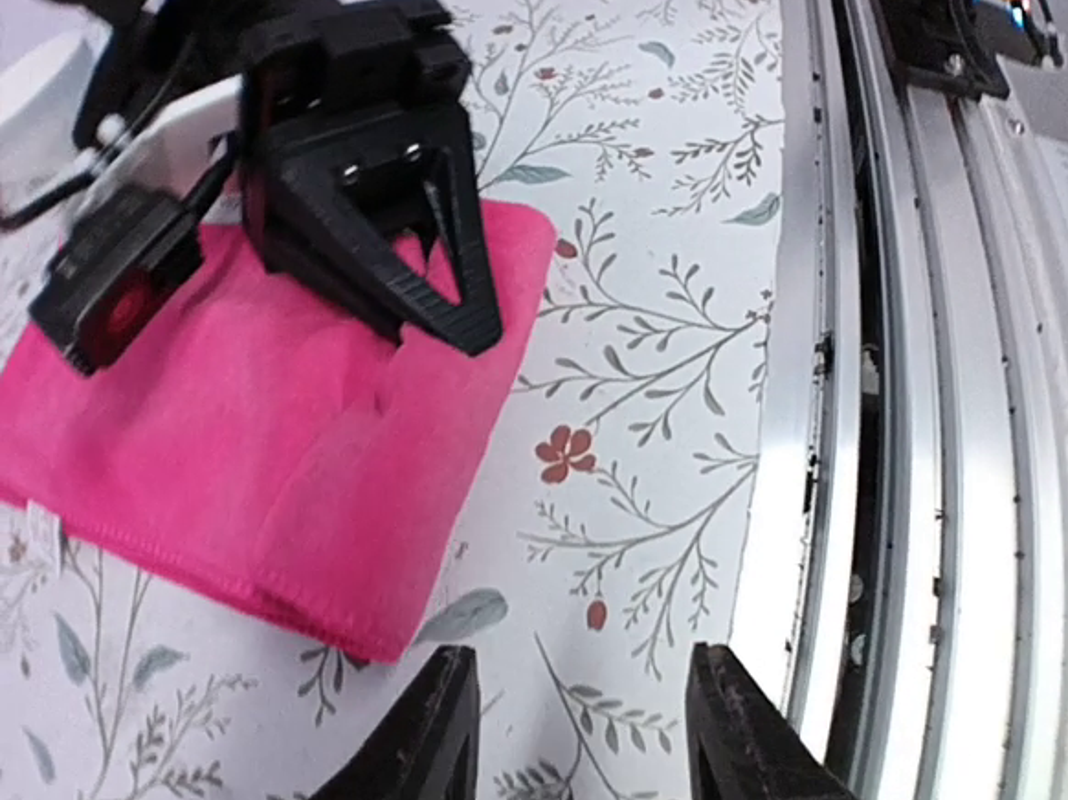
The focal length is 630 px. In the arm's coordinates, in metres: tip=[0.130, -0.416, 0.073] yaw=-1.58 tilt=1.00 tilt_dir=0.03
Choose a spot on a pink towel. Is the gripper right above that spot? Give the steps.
Pink towel: pixel (276, 457)
Where the gripper would land: (601, 685)
Error right in the image ≈ -0.094 m
Error up in the image ≈ 0.058 m
Image right, in the arm's axes = (cos(yaw), sin(yaw)) = (cos(-1.58), sin(-1.58)) = (-0.009, -1.000)
Image up, in the arm's axes = (-sin(yaw), cos(yaw)) = (1.000, -0.009)
Move = error right × image right + error up × image up = -0.094 × (-0.009, -1.000) + 0.058 × (1.000, -0.009) = (0.059, 0.093) m
Target = tip + move = (0.130, -0.416) + (0.059, 0.093) = (0.189, -0.323) m
Distance to move = √(0.059² + 0.093²) = 0.110 m
Lined up (within 0.02 m)? 0.110 ≥ 0.02, so no
